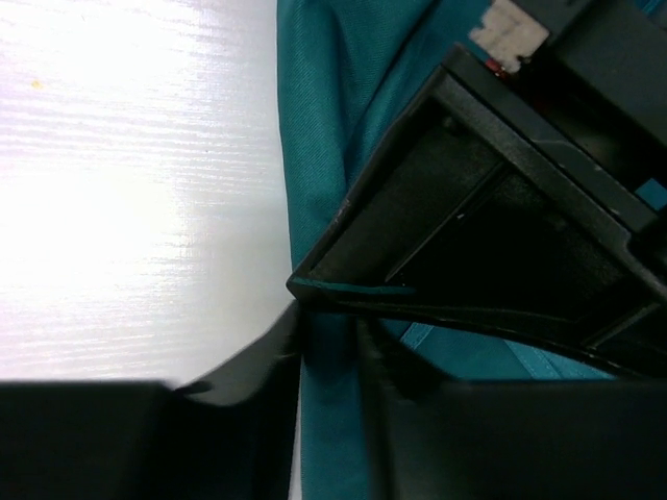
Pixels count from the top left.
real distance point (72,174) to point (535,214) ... 129 millimeters
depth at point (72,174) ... 124 millimeters
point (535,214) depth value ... 82 millimeters
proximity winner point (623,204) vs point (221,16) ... point (623,204)
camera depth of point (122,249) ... 133 millimeters
